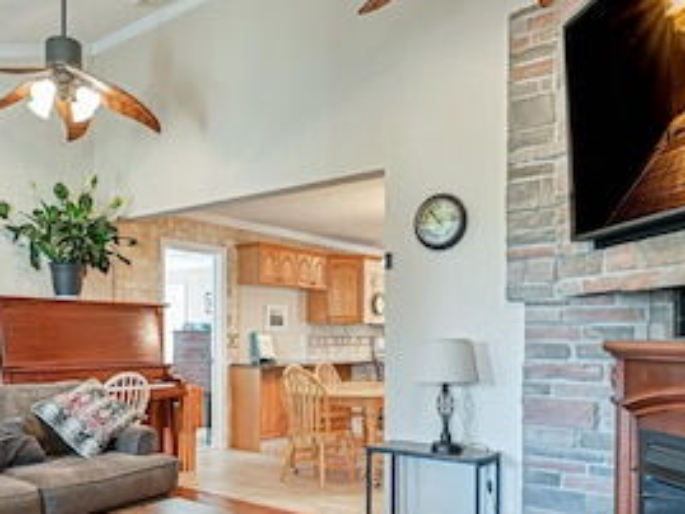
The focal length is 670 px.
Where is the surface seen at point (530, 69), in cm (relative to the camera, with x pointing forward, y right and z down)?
(340, 84, -84)

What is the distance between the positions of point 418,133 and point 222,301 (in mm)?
3508

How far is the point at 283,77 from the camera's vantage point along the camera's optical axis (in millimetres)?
4353

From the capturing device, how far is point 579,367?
3.14m

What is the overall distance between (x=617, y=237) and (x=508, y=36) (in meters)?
1.27

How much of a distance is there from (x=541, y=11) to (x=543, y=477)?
214cm

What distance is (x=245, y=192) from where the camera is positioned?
176 inches

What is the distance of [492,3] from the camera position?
358cm

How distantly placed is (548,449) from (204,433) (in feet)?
15.2

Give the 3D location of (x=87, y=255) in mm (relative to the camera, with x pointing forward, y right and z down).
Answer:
(4897, -1933, 2)

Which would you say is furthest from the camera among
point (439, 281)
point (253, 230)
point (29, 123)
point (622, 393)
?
point (253, 230)

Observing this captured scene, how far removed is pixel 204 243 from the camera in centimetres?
652

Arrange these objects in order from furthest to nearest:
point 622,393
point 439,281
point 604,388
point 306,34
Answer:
point 306,34 > point 439,281 > point 604,388 > point 622,393

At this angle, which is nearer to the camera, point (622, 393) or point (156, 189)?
point (622, 393)

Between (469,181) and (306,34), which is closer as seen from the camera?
(469,181)

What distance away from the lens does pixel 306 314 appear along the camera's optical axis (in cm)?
784

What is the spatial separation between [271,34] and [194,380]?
160 inches

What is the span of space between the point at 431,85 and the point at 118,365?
3.00m

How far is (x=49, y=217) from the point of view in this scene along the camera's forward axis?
4809 millimetres

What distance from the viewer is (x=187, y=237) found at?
633 cm

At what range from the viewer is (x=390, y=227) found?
3.81 metres

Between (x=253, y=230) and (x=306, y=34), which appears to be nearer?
(x=306, y=34)

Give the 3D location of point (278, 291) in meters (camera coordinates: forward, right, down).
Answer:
(7.47, -0.75, 0.41)
